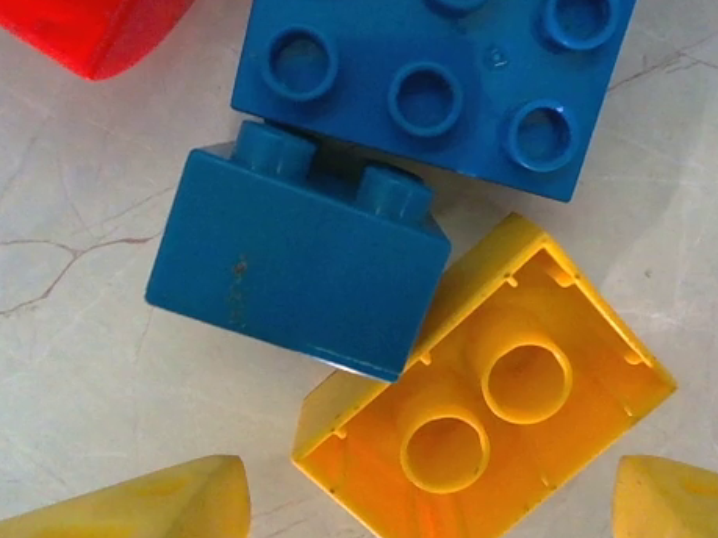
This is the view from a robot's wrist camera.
Determine the physical width of the small blue brick at x=297, y=247. -> About 31 millimeters
